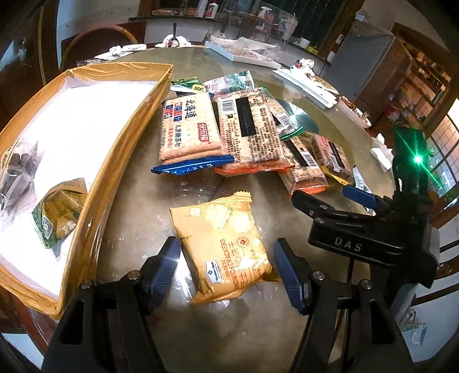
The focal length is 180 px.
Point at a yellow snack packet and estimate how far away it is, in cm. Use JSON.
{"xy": [219, 233], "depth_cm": 11.0}
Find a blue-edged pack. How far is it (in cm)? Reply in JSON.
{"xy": [190, 143], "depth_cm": 14.4}
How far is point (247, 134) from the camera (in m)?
0.160
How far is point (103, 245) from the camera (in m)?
0.131
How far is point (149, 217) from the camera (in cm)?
16.2
